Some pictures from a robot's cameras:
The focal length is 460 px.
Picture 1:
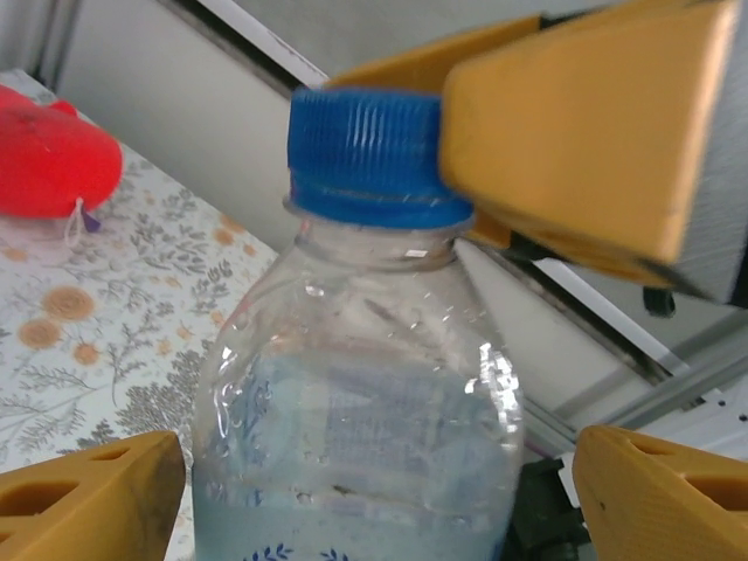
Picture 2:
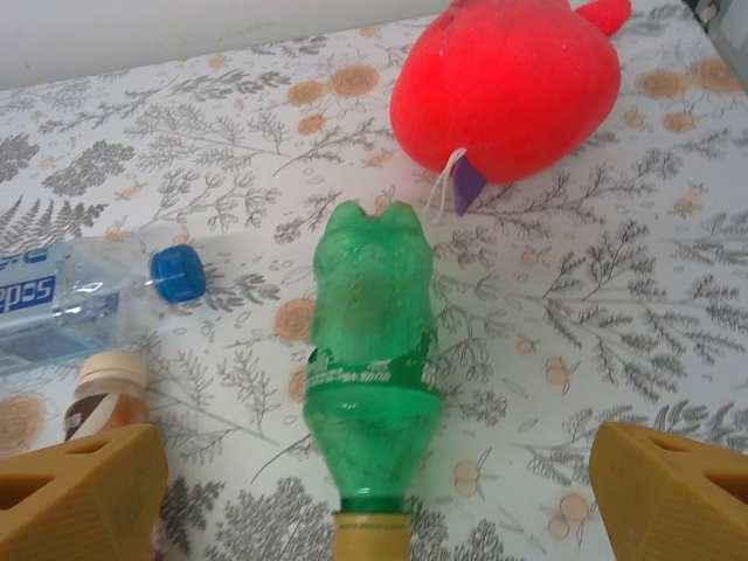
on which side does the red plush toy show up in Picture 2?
right
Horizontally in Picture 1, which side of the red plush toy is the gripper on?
right
